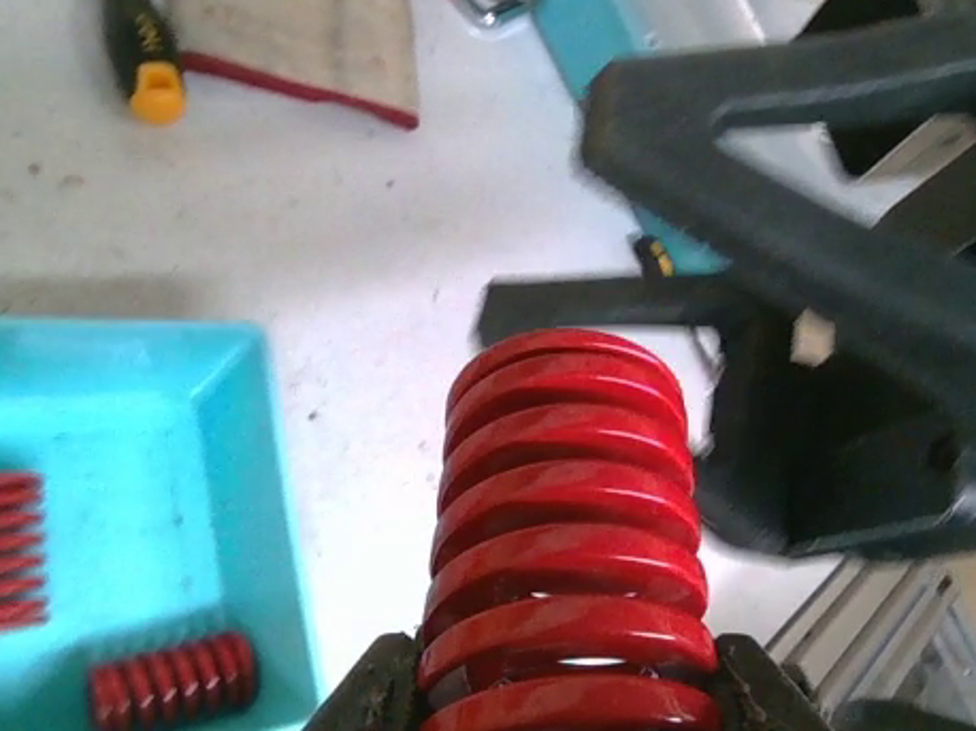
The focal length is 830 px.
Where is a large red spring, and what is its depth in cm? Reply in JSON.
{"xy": [160, 689], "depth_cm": 28.5}
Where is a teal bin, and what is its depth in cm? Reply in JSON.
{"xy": [145, 423], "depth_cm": 33.7}
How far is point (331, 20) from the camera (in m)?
0.45
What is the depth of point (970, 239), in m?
0.13
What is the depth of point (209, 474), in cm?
34.1
